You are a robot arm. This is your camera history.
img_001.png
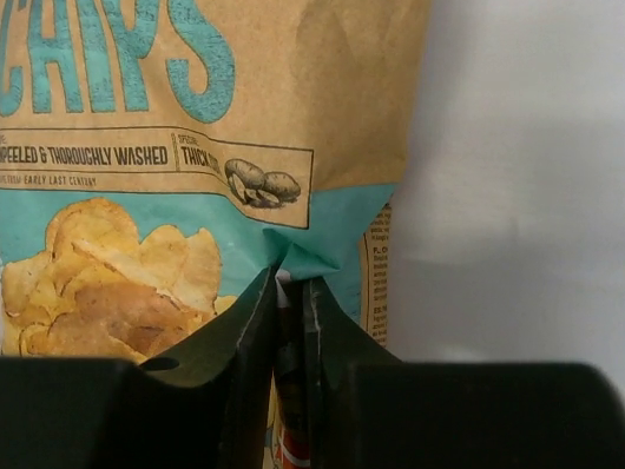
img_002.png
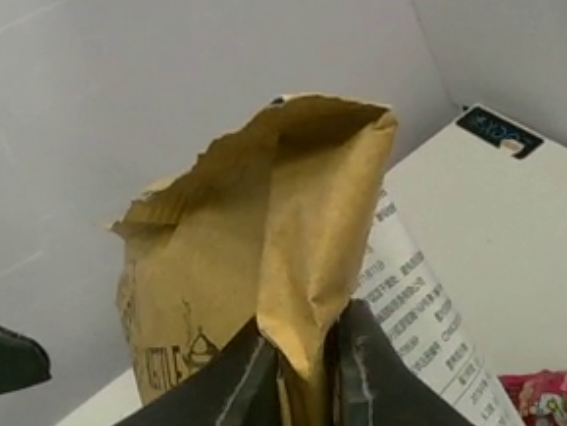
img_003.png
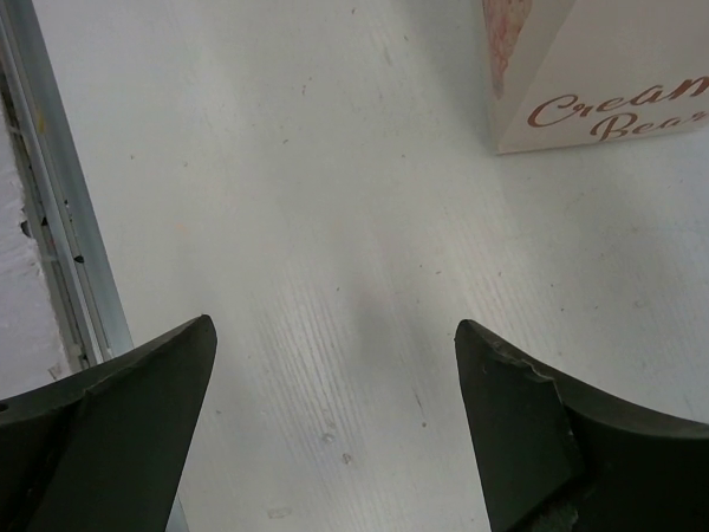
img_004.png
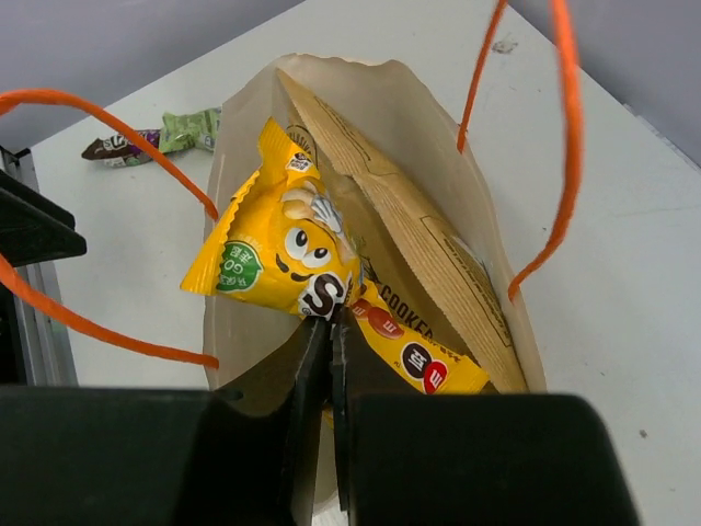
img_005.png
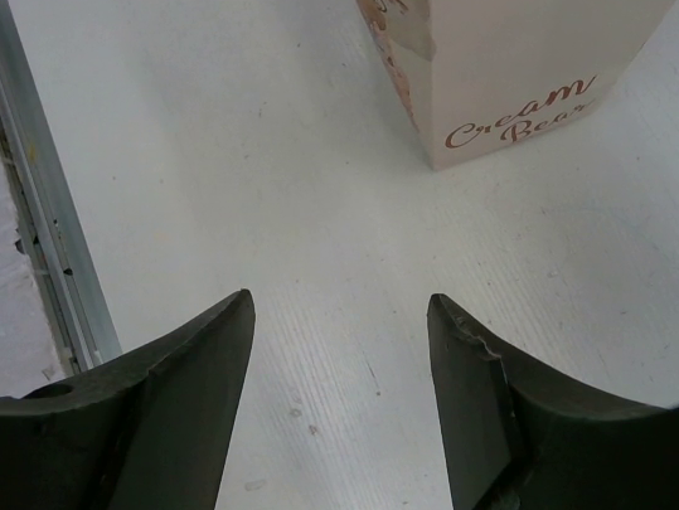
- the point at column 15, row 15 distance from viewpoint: 0.40 metres.
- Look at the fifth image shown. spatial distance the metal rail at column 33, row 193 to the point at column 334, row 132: 0.24 metres.
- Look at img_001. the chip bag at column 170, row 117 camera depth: 0.14 metres.
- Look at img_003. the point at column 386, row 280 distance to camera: 0.26 metres.
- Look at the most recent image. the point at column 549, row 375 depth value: 0.08 metres.
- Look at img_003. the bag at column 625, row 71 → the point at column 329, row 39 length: 0.17 metres.
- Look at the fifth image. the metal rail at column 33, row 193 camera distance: 0.38 metres.
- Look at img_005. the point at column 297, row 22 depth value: 0.36 metres.
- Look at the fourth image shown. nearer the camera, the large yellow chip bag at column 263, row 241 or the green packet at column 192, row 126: The large yellow chip bag.
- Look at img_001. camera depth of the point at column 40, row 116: 0.15 metres.
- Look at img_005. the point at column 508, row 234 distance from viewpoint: 0.31 metres.
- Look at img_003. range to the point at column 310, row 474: 0.26 metres.
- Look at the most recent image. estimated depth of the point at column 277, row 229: 0.34 metres.
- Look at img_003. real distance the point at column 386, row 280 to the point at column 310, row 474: 0.12 metres.
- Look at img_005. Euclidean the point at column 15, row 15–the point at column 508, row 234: 0.42 metres.
